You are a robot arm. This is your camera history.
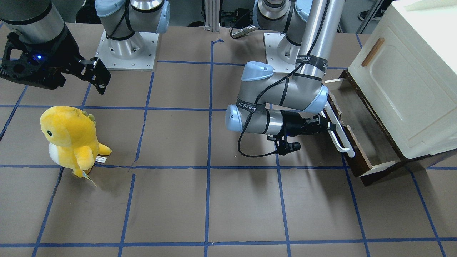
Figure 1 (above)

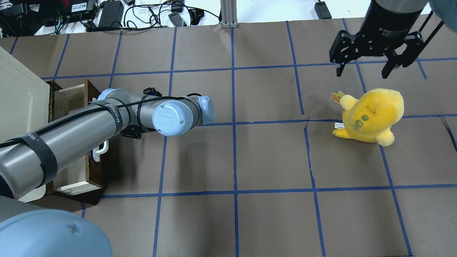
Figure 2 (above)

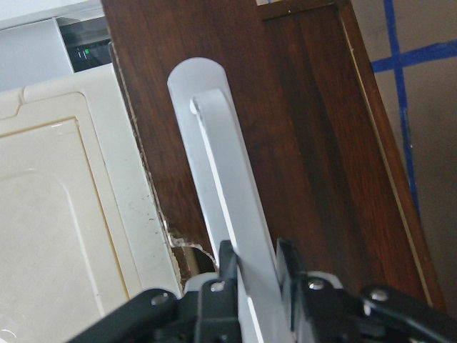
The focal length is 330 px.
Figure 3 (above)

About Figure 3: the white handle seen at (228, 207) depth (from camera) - 135 mm
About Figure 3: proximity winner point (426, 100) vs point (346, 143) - point (426, 100)
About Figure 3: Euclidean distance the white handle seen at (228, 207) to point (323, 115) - 173 mm
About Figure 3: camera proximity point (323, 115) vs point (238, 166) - point (238, 166)
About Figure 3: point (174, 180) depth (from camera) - 166 mm
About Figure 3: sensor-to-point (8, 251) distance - 253 mm
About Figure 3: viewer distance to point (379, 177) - 280 mm
